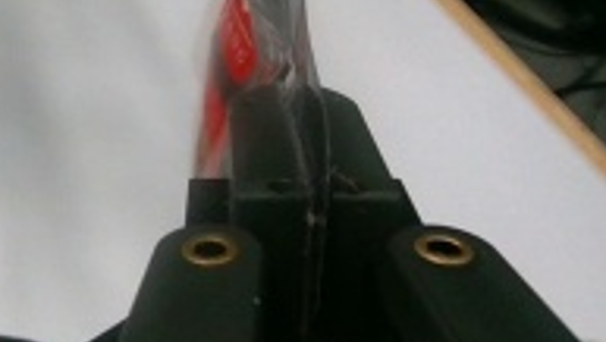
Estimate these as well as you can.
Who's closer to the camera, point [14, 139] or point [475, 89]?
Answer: Point [14, 139]
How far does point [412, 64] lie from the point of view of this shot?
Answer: About 54.0 cm
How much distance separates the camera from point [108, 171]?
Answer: About 40.9 cm
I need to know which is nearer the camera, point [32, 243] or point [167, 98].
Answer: Point [32, 243]
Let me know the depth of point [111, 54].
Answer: About 47.6 cm
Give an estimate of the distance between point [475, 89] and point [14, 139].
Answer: About 33.8 cm
